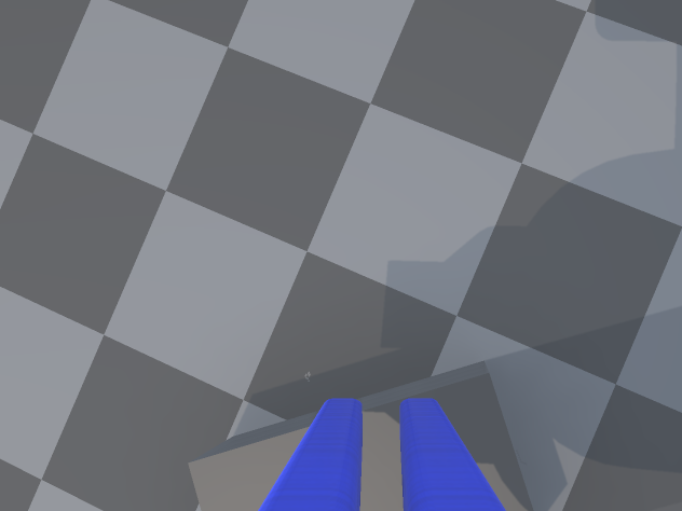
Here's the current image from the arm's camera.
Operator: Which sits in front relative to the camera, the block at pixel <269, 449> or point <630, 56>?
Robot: the block at pixel <269, 449>
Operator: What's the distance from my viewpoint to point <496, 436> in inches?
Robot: 6.8 inches
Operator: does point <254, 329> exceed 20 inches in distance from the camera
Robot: no
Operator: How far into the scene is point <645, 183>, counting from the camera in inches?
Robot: 8.1 inches
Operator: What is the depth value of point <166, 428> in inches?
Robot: 8.8 inches
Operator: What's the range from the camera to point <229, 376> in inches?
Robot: 8.7 inches
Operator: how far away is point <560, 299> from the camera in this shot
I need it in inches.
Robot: 8.2 inches
